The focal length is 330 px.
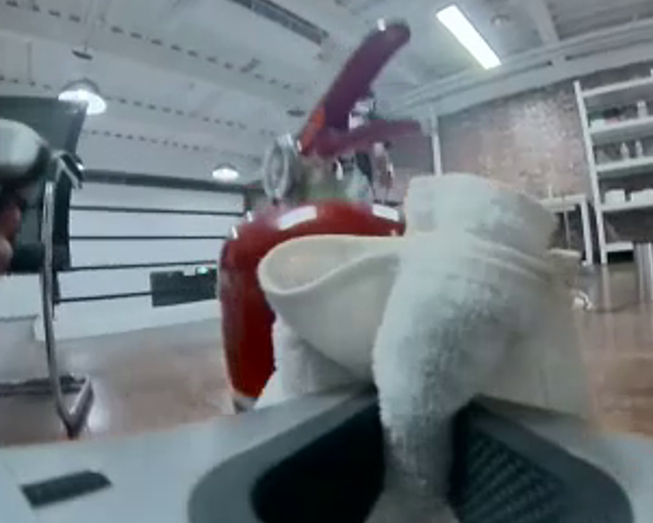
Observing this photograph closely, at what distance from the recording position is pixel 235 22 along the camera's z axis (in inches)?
113.32

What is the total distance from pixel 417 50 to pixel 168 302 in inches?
159.56

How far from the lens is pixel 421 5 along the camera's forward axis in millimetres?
2835

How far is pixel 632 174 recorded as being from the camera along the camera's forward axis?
2.575 m

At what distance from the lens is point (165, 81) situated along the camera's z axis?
4539 millimetres

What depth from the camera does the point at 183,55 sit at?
3.796m

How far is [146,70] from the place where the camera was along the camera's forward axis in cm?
420.8

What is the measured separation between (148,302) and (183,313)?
24.8cm

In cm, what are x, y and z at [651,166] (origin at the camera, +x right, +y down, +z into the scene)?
(329.2, -92.8, 221.2)

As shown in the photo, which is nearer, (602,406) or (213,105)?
(602,406)

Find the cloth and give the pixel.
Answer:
(443, 300)

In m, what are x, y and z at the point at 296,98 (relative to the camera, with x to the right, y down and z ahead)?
(-0.581, -2.561, 4.984)

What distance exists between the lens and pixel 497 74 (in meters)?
3.553

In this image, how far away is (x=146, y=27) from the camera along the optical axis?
3.231 metres

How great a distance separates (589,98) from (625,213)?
4.711 feet

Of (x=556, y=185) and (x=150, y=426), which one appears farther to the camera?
(x=556, y=185)

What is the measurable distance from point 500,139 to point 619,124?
1.698 meters

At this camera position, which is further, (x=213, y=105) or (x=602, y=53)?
(x=213, y=105)
